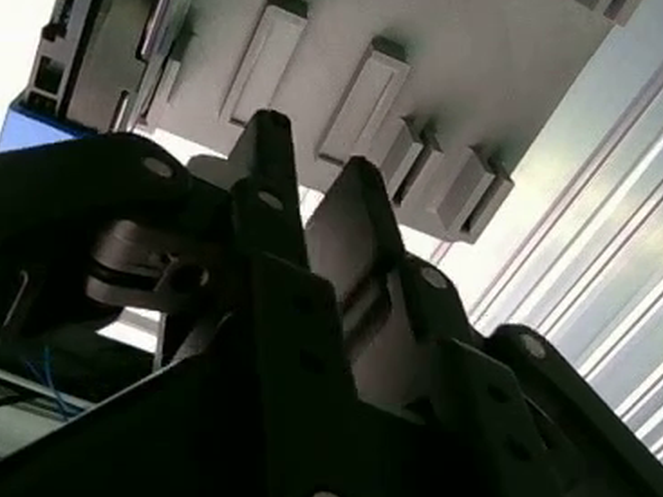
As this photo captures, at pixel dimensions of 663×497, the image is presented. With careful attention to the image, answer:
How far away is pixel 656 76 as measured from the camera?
12.94 inches

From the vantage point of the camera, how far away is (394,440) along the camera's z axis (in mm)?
90

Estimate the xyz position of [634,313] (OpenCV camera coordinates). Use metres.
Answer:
(0.161, 0.034, 0.401)

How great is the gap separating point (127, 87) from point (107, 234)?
0.224 feet

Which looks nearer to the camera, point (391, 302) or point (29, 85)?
point (391, 302)

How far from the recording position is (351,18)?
11.67 inches

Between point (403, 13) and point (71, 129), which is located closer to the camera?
point (71, 129)

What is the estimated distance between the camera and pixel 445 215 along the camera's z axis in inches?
13.32

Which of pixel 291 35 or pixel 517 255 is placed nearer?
pixel 291 35

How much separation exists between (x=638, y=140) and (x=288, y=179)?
0.27m

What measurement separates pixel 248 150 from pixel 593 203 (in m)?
0.27

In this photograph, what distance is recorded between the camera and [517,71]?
31.6cm

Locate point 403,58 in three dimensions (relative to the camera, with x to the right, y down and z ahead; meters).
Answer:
(0.030, -0.080, 0.304)

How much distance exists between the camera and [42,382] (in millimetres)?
1224

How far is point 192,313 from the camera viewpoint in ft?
0.37

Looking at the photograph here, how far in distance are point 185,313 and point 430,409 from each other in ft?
0.13

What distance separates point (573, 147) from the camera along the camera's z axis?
0.34m

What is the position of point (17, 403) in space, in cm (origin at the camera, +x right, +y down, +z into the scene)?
(-57.4, 28.5, 126.0)

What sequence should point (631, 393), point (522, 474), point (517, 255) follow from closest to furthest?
point (522, 474) → point (517, 255) → point (631, 393)

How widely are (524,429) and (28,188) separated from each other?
0.234 feet

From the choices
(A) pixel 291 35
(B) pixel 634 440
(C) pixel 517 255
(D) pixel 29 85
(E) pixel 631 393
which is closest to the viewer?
(B) pixel 634 440

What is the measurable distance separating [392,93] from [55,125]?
177 mm

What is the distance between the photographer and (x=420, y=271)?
0.419 feet
